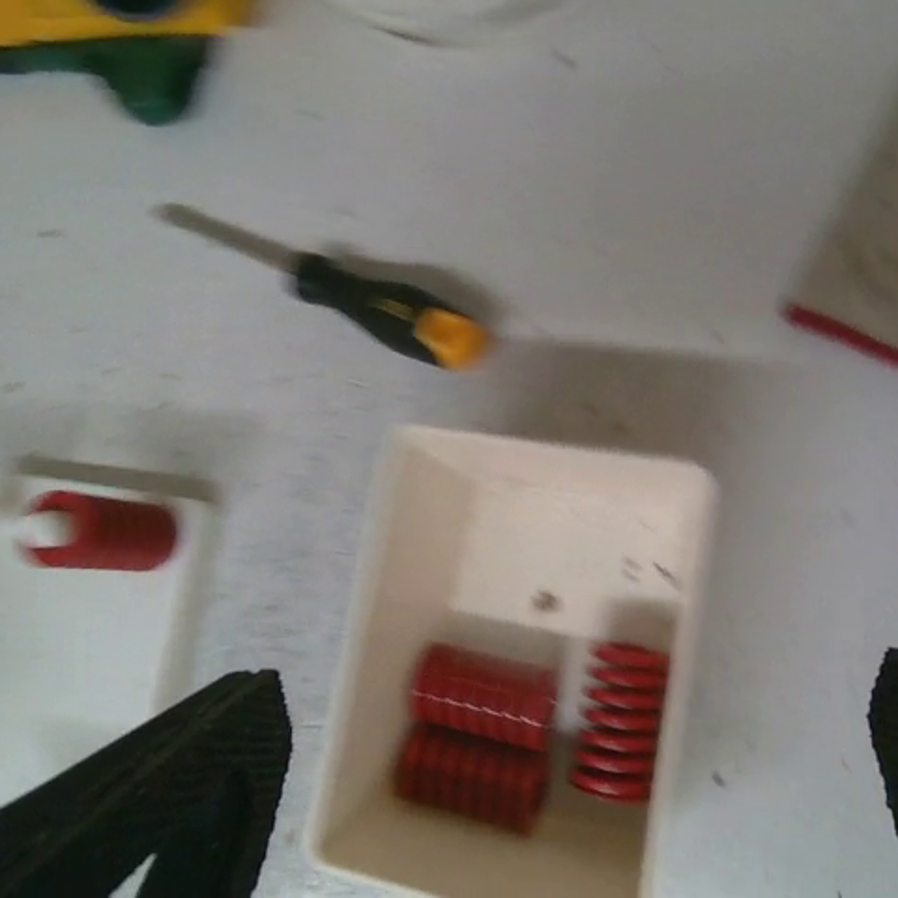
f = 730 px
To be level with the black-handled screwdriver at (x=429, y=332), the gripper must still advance 21.7 cm.
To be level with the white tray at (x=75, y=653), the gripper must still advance 17.5 cm.
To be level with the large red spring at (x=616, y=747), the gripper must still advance 11.0 cm.
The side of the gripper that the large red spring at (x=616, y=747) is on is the right.
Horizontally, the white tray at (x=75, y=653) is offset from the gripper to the left.
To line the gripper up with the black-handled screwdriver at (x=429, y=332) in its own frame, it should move 5.9 cm to the left and 2.1 cm down.
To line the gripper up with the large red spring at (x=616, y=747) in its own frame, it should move 1.7 cm to the right and 13.7 cm down.
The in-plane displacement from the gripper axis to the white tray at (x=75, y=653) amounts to 22.5 cm to the left and 16.0 cm down.
